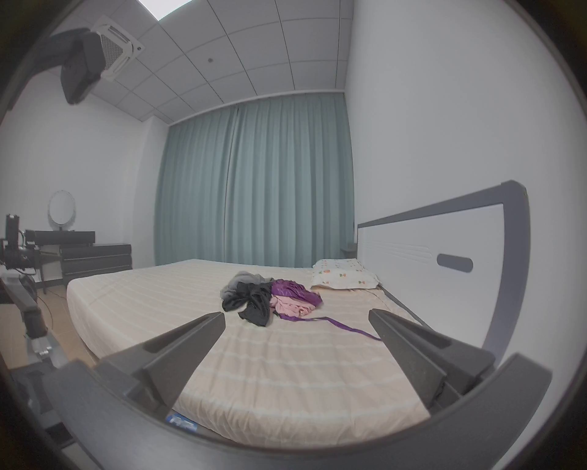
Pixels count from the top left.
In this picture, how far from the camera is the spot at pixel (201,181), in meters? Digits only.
2.157
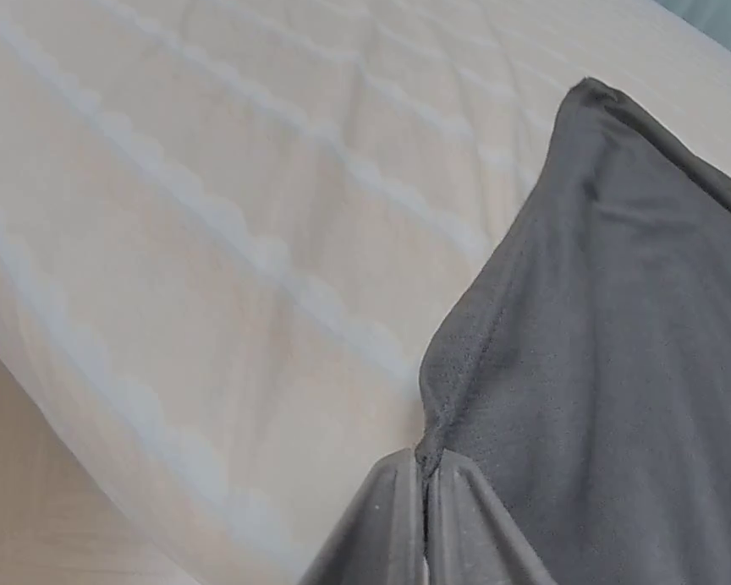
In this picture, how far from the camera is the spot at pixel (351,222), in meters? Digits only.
0.199
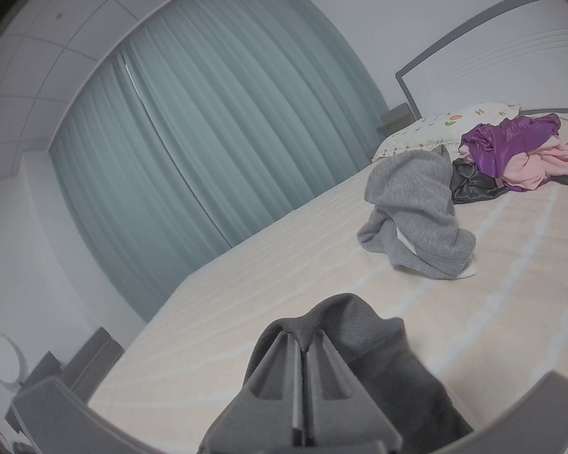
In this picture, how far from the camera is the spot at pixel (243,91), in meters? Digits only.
1.168
